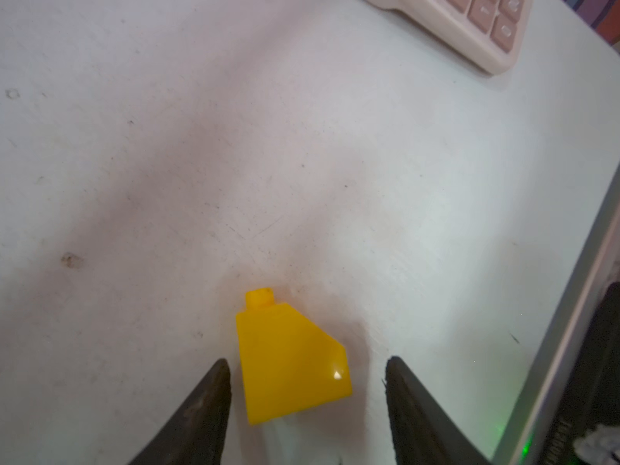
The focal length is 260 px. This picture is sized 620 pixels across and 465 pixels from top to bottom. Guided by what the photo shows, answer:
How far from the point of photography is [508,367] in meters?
0.125

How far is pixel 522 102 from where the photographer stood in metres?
0.156

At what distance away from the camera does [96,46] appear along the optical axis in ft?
0.360

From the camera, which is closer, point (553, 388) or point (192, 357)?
point (192, 357)

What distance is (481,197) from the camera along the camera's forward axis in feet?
0.451

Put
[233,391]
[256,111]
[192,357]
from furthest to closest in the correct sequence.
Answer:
[256,111]
[192,357]
[233,391]

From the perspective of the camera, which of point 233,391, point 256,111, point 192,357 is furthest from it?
point 256,111

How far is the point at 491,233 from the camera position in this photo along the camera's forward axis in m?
0.135

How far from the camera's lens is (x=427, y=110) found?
0.460ft

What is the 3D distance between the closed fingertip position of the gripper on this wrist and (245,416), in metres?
0.028

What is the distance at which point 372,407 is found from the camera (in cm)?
11.0

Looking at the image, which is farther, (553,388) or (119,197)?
(553,388)

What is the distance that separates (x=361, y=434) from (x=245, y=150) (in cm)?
12.3

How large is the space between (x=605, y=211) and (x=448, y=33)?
5.25 inches

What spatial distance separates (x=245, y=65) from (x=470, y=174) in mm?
125

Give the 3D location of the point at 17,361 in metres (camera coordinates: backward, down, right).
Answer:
(-0.087, 0.041, -0.100)

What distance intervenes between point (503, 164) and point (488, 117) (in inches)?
1.06

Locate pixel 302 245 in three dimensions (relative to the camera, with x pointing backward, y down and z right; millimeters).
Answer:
(-114, 5, -3)

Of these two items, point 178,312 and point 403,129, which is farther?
point 403,129

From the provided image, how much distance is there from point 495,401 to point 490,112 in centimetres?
14.0

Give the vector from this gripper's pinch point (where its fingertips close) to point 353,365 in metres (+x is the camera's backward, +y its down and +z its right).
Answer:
(-0.016, 0.003, 0.021)

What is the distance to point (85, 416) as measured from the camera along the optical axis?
89 mm

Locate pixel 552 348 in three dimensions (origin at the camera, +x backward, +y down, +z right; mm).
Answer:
(-132, 54, 120)

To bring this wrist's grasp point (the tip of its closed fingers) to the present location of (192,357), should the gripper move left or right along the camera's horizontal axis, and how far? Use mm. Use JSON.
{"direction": "left", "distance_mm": 42}

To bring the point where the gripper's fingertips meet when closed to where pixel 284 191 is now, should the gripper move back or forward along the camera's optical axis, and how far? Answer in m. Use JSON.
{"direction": "forward", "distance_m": 0.021}

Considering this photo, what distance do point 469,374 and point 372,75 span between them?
0.472 ft

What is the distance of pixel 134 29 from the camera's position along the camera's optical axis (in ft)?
0.375
